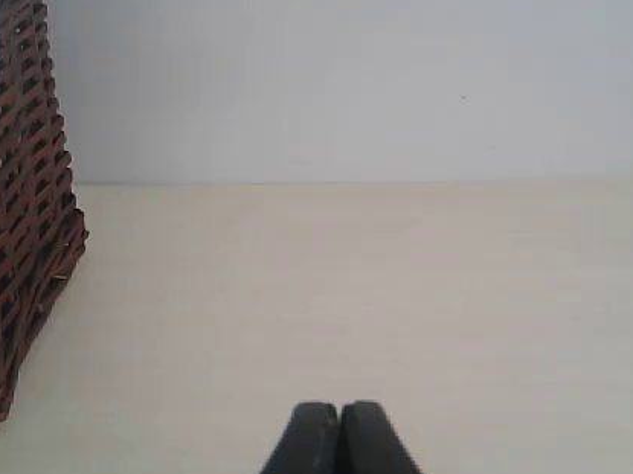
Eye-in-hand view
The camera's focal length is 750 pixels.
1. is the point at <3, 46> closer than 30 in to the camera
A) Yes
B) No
A)
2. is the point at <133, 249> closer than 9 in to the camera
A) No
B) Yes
A)
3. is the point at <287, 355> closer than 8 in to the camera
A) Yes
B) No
B)
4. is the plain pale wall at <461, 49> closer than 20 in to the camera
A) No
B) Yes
A)
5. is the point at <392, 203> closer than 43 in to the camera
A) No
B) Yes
B)
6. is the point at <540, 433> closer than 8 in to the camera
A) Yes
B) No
B)
